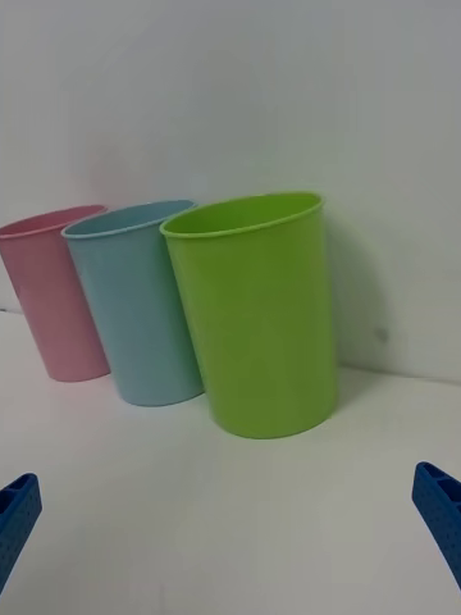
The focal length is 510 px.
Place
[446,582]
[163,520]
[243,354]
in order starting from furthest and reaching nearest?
1. [243,354]
2. [163,520]
3. [446,582]

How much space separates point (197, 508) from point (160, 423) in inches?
6.15

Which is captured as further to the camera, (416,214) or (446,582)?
(416,214)

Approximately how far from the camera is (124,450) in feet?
1.782

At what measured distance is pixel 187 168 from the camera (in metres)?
0.657

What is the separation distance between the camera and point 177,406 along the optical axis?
0.613 m

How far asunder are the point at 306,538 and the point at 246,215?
0.344 metres

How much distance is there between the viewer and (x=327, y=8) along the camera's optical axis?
0.489 m

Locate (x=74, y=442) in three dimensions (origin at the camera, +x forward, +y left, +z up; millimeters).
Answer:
(574, 181, -157)

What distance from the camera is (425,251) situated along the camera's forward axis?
52.2cm

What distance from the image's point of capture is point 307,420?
0.519 metres

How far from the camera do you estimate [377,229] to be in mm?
543

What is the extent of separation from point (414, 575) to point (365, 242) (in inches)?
13.27

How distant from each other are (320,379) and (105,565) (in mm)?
268

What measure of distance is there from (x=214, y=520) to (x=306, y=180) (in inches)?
14.50

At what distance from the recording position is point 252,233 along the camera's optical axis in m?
0.435

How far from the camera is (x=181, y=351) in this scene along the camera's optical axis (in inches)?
23.49

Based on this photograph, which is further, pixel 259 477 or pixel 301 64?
pixel 301 64

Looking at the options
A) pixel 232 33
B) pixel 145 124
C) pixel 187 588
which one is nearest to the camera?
pixel 187 588

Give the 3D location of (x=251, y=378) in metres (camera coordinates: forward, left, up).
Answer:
(0.497, -0.021, -0.071)

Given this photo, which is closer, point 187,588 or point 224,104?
point 187,588

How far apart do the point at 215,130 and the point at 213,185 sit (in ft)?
0.217

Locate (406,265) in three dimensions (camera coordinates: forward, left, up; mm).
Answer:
(539, -187, 44)
